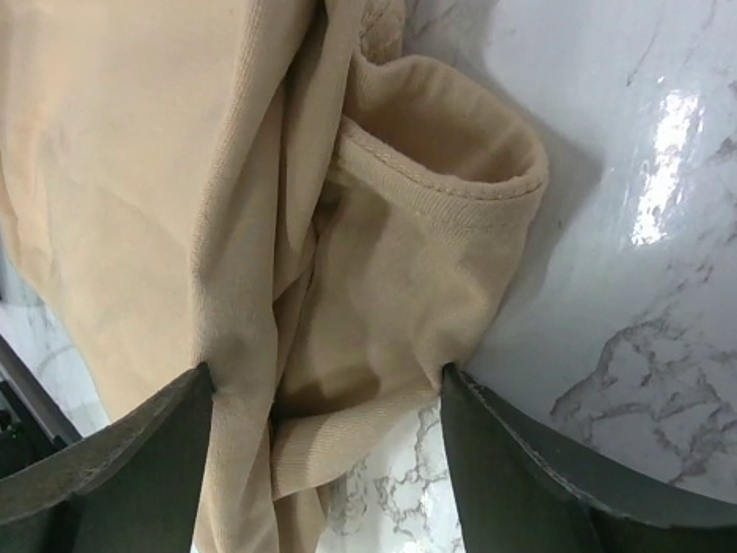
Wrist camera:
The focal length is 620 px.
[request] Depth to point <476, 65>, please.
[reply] Roughly 13.2 cm.
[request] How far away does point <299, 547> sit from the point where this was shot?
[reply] The camera is 18.5 cm from point <299, 547>.
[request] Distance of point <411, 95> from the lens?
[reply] Maybe 13.2 cm.
